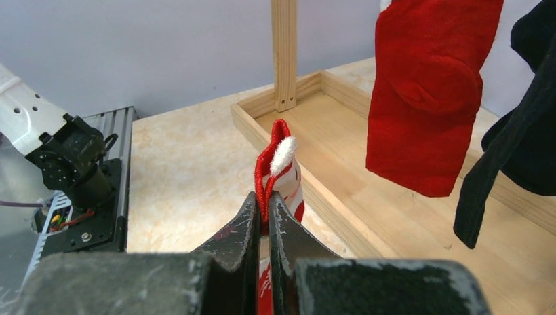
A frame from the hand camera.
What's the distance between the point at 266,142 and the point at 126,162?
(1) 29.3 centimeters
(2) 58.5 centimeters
(1) 29.3 centimeters
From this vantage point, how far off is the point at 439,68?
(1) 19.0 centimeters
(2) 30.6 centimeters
(1) 19.0 centimeters
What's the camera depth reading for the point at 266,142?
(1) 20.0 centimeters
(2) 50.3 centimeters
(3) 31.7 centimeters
(2) 50.3 centimeters
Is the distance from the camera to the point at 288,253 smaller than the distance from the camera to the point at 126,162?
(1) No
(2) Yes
(2) Yes
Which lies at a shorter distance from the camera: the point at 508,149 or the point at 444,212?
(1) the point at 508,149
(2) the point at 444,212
(1) the point at 508,149
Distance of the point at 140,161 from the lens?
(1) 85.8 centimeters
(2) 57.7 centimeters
(2) 57.7 centimeters
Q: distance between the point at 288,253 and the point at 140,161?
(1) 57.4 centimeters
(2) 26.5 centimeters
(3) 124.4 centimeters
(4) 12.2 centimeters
(1) 57.4 centimeters
